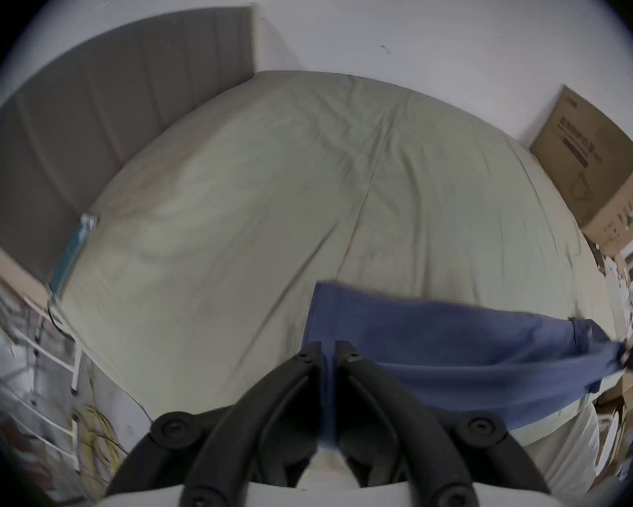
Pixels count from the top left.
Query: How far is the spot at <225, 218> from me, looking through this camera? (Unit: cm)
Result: Approximately 24.4 cm.
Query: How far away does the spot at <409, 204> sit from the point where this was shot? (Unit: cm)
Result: Depth: 27.7 cm.
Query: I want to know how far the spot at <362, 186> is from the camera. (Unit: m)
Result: 0.288 m, roughly.
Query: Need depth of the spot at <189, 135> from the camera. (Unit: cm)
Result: 36.0 cm, roughly.
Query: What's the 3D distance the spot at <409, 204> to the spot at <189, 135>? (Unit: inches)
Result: It's about 18.0 in.
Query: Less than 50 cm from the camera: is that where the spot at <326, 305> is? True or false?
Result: true
